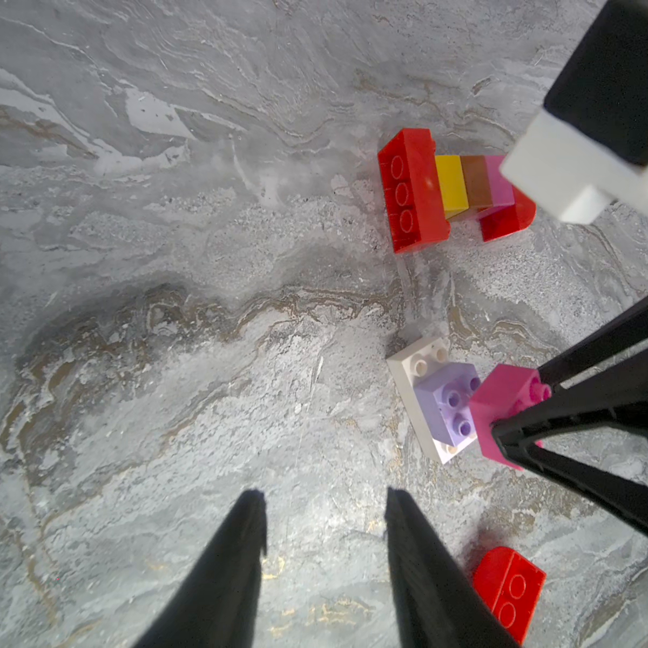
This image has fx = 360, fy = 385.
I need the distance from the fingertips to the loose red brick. Distance is 20.3 cm.
